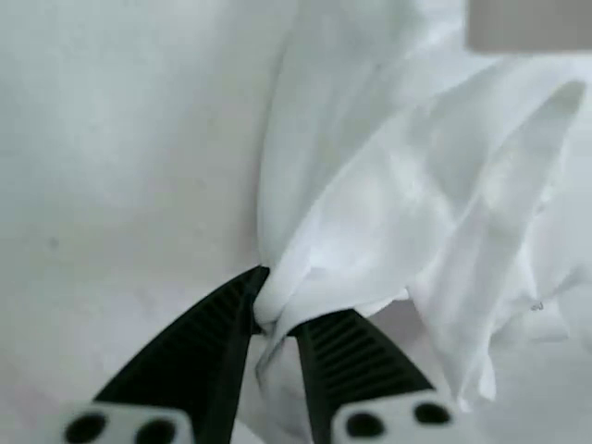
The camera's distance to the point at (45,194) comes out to 0.188 metres.
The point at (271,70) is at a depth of 0.172 metres.
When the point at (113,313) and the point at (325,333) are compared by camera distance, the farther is the point at (113,313).
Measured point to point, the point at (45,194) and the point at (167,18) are 0.094 metres apart.
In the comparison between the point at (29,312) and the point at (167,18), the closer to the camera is the point at (167,18).
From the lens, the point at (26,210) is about 0.190 metres away.
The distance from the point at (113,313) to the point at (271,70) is 0.134 metres.
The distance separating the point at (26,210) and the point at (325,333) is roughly 0.159 metres.
